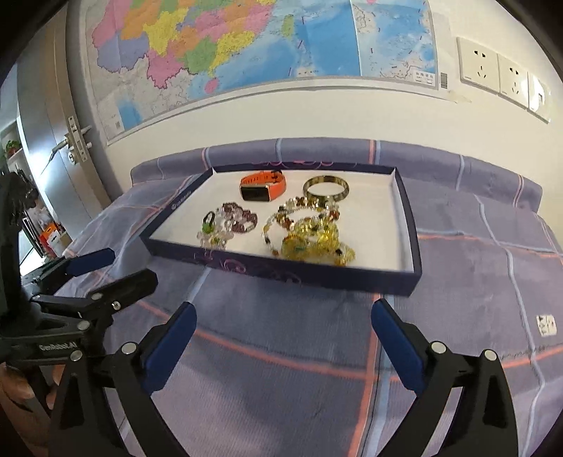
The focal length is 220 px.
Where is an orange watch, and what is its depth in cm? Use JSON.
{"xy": [263, 186], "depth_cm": 26.8}
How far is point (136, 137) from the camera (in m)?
0.46
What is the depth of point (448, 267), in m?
0.16
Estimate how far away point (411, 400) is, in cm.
9.3
